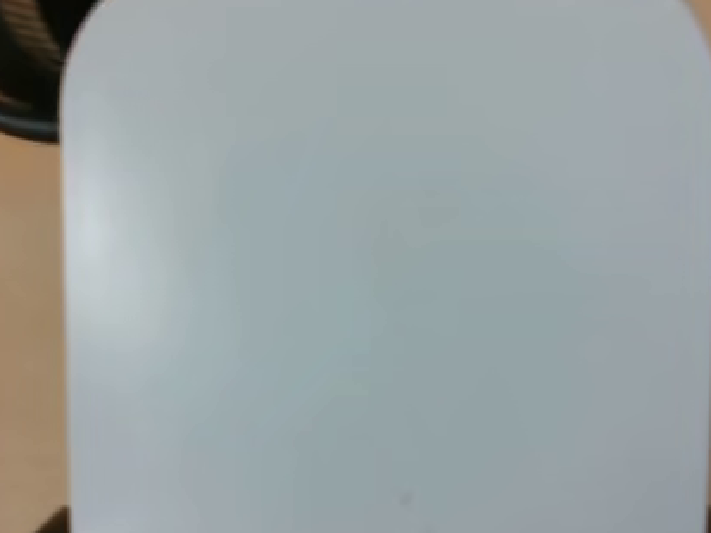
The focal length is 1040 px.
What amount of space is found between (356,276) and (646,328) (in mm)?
29

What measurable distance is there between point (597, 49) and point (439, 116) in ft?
0.05

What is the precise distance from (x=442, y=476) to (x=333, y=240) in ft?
0.09

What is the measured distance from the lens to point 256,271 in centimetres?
10.3

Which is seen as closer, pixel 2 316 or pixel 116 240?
pixel 116 240

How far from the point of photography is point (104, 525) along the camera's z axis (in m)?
0.10

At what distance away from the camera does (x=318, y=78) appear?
10.0cm

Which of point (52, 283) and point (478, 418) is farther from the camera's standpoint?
point (52, 283)

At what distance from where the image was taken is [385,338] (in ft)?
0.34

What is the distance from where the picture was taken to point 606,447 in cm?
10.4

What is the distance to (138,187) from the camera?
102mm

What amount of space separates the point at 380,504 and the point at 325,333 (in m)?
0.02

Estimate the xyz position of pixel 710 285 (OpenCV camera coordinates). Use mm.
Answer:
(34, 2, 103)

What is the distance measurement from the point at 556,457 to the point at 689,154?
0.03 m

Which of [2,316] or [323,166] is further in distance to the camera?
[2,316]

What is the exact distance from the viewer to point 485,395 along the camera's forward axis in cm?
10.4

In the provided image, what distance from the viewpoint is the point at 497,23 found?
0.10 metres

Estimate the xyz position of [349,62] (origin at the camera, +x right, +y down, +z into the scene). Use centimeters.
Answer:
(-0.1, -1.9, 10.0)

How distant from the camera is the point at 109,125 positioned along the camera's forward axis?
0.331 ft

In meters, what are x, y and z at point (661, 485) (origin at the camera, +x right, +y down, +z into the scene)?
(0.031, 0.022, 0.105)
